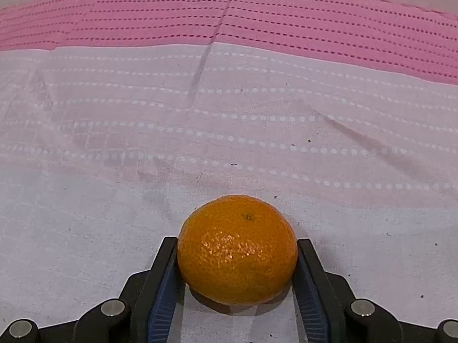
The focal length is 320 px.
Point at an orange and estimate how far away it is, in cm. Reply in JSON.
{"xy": [236, 244], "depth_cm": 9.5}
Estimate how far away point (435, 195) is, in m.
0.139
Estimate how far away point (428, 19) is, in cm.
26.7
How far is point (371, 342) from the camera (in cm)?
6.1
